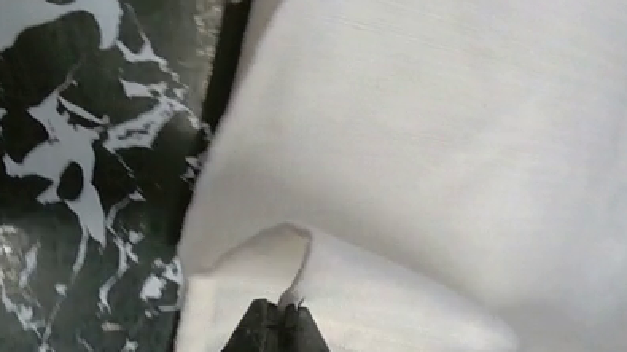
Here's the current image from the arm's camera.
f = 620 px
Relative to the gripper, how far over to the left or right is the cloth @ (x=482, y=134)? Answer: Right 7.0 cm
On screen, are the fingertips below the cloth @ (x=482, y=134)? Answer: Yes
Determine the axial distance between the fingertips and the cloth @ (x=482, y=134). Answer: Around 9.3 cm
